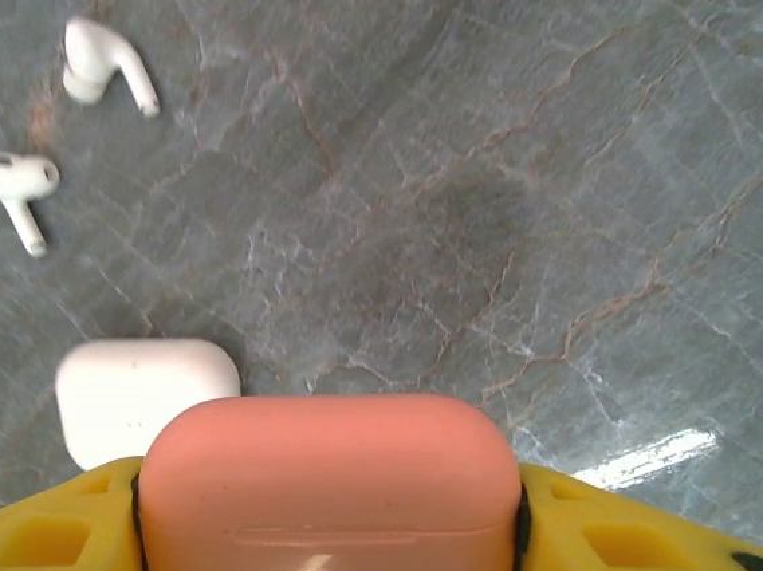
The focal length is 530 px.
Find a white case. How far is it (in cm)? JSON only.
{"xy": [146, 394], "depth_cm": 15.2}
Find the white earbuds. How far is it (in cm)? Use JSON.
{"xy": [15, 182], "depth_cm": 16.4}
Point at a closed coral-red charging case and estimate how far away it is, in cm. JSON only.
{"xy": [327, 495], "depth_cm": 7.2}
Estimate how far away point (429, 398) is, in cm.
8.2
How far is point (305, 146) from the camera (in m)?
0.152
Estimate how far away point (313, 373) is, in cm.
16.0
